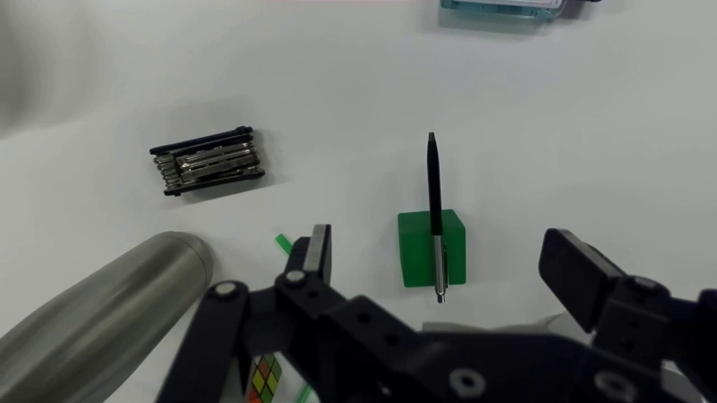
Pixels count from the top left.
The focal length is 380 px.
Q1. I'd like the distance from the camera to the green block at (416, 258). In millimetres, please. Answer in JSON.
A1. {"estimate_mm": 305}

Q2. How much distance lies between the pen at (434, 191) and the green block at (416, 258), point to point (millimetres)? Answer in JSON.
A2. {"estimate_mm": 57}

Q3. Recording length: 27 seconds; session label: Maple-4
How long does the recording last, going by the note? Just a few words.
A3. 27 seconds

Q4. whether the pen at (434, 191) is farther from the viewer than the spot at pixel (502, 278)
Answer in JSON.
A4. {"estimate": false}

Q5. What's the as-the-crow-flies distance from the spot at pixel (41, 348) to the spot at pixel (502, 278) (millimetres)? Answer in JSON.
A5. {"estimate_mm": 346}

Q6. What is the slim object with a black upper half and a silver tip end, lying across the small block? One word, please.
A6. Pen

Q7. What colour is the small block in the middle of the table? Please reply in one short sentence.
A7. The small block is green.

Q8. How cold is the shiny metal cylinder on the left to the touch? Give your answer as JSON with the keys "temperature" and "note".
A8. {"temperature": null, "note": "The photo can't show how warm or cold the cylinder is."}

